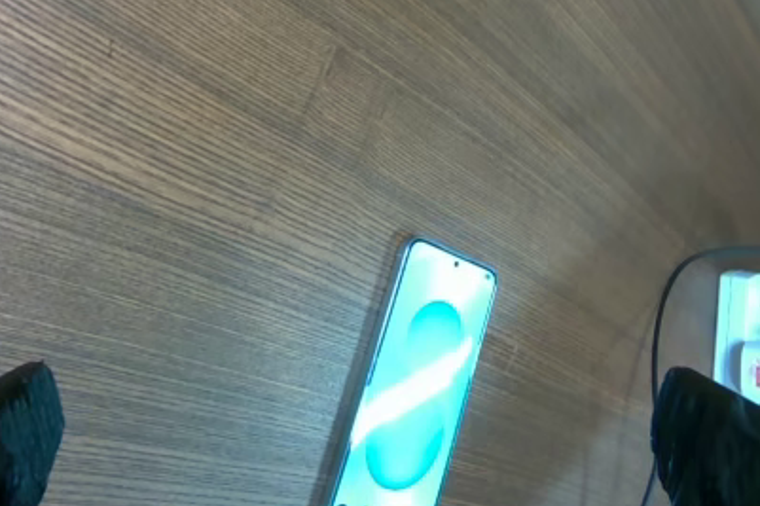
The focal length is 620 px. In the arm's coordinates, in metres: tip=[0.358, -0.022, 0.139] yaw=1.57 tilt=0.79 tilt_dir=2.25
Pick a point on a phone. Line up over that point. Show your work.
Phone: pixel (393, 470)
Spot straight below the gripper: (93, 274)
Gap right in the image: about 0.137 m
Gap up in the image: about -0.106 m
Image right, in the arm's axes = (cos(yaw), sin(yaw)) = (cos(1.57), sin(1.57)) = (0.001, 1.000)
Image up, in the arm's axes = (-sin(yaw), cos(yaw)) = (-1.000, 0.001)
Move = gap right * image right + gap up * image up = 0.137 * (0.001, 1.000) + (-0.106) * (-1.000, 0.001) = (0.106, 0.137) m
Goal = tip + move = (0.358, -0.022) + (0.106, 0.137) = (0.464, 0.115) m
Length of the move = sqrt(0.106^2 + 0.137^2) = 0.173 m
Lined up already (within 0.02 m)? 0.173 >= 0.02, so no
